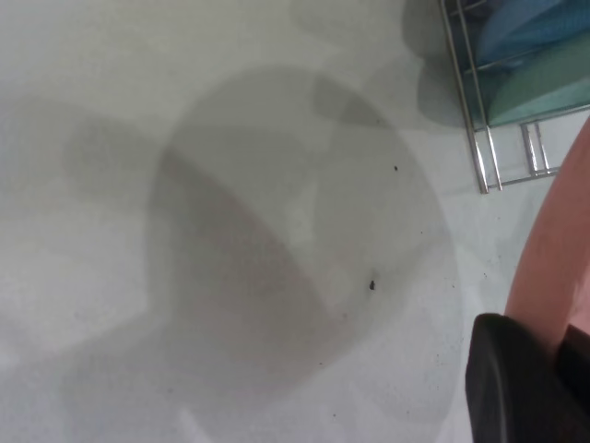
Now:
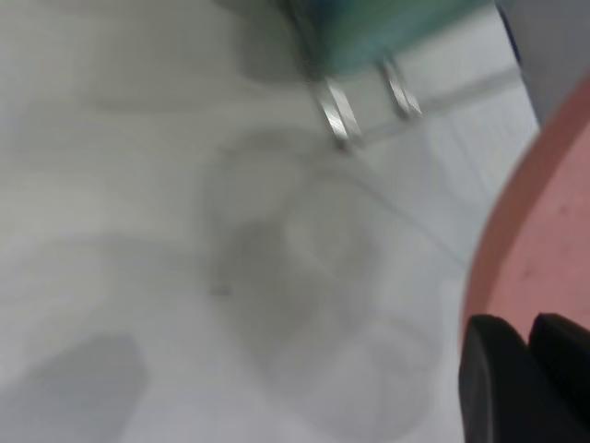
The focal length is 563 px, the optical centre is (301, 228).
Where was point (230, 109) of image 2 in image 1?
[408, 140]
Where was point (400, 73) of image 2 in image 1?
[541, 136]
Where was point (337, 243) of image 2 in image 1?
[474, 279]
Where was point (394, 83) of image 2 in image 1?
[534, 144]
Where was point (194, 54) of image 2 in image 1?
[388, 90]
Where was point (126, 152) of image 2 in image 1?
[333, 161]
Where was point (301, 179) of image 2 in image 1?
[452, 214]
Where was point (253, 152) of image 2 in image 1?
[420, 181]
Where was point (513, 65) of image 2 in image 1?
out of view
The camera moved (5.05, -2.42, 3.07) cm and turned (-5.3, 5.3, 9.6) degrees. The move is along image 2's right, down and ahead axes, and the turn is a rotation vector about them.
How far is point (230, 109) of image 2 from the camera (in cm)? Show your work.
Match in image 1: (408, 140)
Lens distortion: small
Corrected for the turn = (408, 140) rotated by (5.3, -5.3, -9.6) degrees = (336, 75)
Disparity in x = 336 - 230 = 106 px
Pixels from centre = 336 - 301 = 35 px
Depth = (focal length * move right - pixels from centre * move ahead) / disparity = (563 * 5.05 - 35 * 3.07) / 106 = (2843.15 - 107.45) / 106 = 2735.7 / 106 = 25.8 cm
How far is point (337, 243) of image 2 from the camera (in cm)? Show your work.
Match in image 1: (474, 279)
Lens distortion: small
Corrected for the turn = (474, 279) rotated by (5.3, -5.3, -9.6) degrees = (420, 202)
Disparity in x = 420 - 337 = 83 px
Pixels from centre = 420 - 301 = 119 px
Depth = (focal length * move right - pixels from centre * move ahead) / disparity = (563 * 5.05 - 119 * 3.07) / 83 = (2843.15 - 365.33) / 83 = 2477.82 / 83 = 29.9 cm
